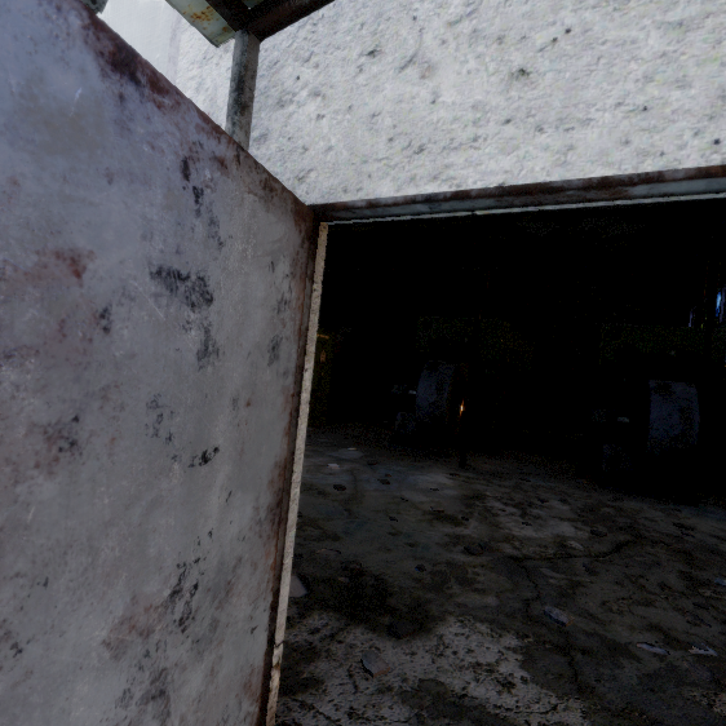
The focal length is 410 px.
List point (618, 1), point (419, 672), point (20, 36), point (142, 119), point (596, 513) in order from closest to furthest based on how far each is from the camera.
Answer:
point (20, 36), point (142, 119), point (618, 1), point (419, 672), point (596, 513)

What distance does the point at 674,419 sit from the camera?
6237mm

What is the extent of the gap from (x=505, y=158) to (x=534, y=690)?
101 inches

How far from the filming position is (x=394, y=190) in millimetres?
1402

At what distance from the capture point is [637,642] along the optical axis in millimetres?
2609

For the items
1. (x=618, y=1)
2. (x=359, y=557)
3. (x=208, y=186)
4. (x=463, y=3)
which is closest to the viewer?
(x=208, y=186)

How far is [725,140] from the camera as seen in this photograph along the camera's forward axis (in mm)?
974

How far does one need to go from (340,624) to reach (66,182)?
8.90ft

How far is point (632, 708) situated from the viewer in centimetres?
207

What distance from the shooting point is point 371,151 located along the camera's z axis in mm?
1456

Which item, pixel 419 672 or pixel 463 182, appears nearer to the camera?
pixel 463 182

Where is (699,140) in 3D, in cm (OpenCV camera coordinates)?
(84, -56, 100)

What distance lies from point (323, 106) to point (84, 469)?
144cm

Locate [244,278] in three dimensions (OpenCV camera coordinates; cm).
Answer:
(-34, -24, 121)

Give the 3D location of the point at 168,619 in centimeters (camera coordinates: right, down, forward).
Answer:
(-48, 64, 105)

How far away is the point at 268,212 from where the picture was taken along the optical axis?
128cm

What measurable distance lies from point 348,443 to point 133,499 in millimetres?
7832

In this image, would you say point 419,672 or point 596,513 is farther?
point 596,513

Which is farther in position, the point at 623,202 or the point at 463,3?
the point at 463,3

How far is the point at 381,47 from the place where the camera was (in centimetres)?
146

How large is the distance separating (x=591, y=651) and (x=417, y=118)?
311 cm

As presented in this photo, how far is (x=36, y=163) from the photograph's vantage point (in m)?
0.68

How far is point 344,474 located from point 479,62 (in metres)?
5.54
